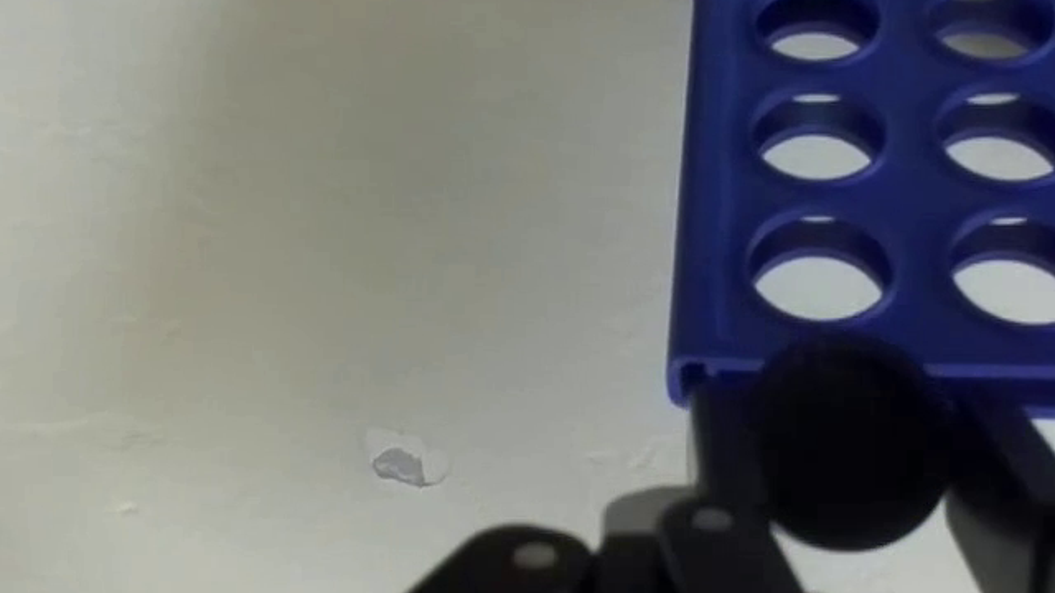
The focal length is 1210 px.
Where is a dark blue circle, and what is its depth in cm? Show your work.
Position in the image: (849, 443)
Opposite edges: (828, 337), (877, 547)
Apparent size = √((877 - 828)² + (547 - 337)²) = 216 px
Actual size ≈ 2.9 cm
Distance = focal length × actual size / apparent size = 1210 × 2.9 / 216 = 16.2 cm
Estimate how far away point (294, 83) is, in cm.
33.4
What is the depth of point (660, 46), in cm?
40.5
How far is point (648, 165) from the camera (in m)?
0.378
